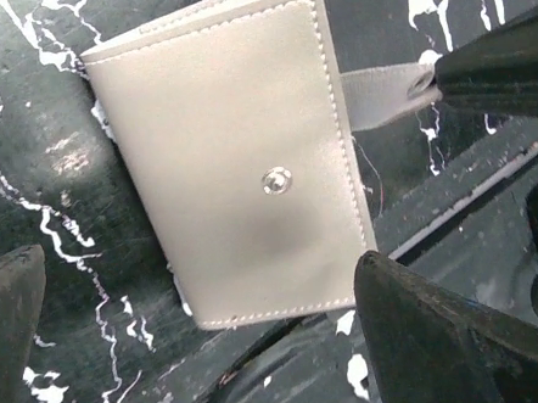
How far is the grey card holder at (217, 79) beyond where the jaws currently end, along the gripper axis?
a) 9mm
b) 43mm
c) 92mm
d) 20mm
b)
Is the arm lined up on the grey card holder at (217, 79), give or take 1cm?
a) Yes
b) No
b)
